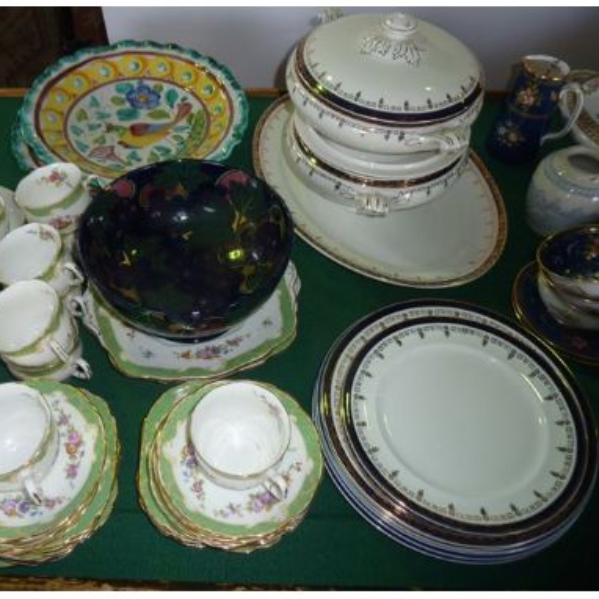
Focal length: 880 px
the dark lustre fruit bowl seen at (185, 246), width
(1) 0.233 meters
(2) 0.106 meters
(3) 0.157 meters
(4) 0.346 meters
(1)
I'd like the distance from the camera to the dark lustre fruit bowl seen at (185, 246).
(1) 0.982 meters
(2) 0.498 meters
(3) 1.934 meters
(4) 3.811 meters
(1)
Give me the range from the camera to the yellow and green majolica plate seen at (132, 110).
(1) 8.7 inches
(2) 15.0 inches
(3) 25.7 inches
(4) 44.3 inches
(4)
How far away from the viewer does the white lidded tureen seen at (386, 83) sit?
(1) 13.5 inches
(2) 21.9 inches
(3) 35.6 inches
(3)
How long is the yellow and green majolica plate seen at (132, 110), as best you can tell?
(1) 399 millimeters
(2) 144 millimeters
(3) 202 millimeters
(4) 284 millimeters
(4)
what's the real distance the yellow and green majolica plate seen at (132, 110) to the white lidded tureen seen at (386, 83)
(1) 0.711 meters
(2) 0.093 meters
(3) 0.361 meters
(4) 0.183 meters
(3)
